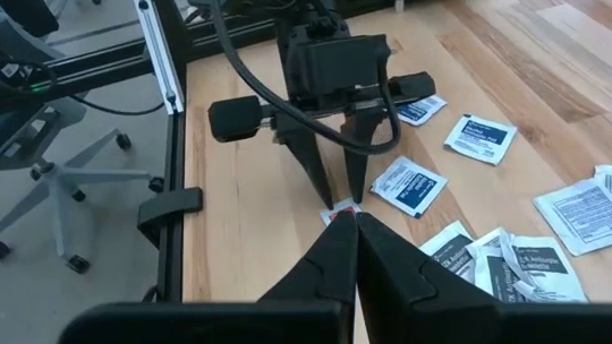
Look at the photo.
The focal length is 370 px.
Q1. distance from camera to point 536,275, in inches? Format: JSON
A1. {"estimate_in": 9.2}

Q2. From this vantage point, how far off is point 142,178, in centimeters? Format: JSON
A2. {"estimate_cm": 148.2}

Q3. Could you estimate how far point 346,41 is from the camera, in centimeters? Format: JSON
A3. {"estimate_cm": 24.8}

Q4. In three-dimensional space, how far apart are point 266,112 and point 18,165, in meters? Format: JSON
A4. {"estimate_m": 1.207}

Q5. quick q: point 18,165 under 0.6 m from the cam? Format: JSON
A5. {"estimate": false}

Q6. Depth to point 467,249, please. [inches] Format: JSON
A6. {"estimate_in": 10.4}

